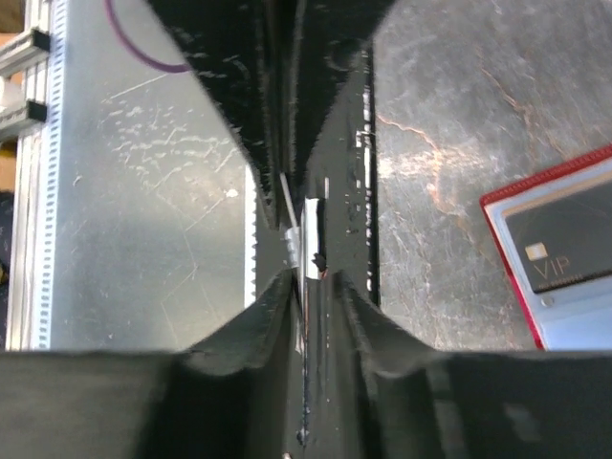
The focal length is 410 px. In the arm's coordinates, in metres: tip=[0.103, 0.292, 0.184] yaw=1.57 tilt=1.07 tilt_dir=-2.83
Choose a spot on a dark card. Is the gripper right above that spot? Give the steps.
Dark card: pixel (601, 229)
Spot straight below the gripper: (435, 274)
Error right in the image ≈ 0.102 m
Error up in the image ≈ 0.027 m
Image right, in the arm's axes = (cos(yaw), sin(yaw)) = (cos(1.57), sin(1.57)) = (0.001, 1.000)
Image up, in the arm's axes = (-sin(yaw), cos(yaw)) = (-1.000, 0.001)
Move = error right × image right + error up × image up = 0.102 × (0.001, 1.000) + 0.027 × (-1.000, 0.001) = (-0.027, 0.102) m
Goal = tip + move = (0.103, 0.292) + (-0.027, 0.102) = (0.076, 0.394) m
Length of the move = √((-0.027)² + 0.102²) = 0.106 m
Lined up (within 0.02 m)? 0.106 ≥ 0.02, so no
